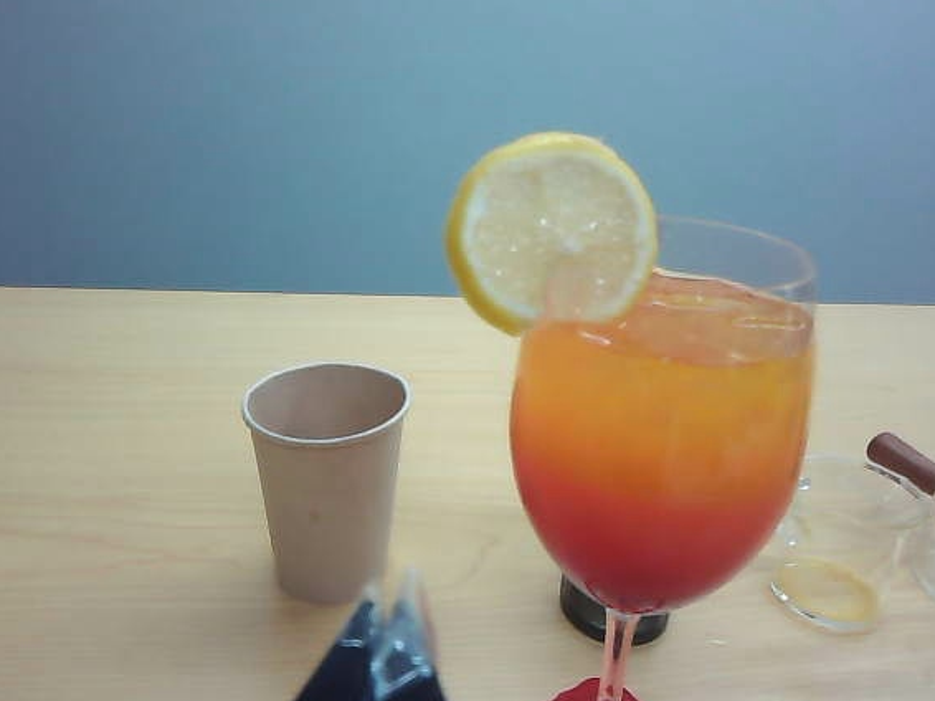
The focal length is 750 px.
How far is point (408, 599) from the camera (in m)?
0.355
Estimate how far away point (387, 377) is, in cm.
36.1
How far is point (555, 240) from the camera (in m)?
0.182
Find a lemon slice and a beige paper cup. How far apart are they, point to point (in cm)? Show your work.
Lemon slice: at (549, 205), depth ≈ 18.2 cm
Beige paper cup: at (326, 420), depth ≈ 37.0 cm
Gap across the image ≈ 11.4 cm
Depth gap = 37.0 − 18.2 = 18.8 cm
Straight-line distance = √(gap across the image² + depth gap²) = √(11.4² + 18.8²) = 22.0 cm
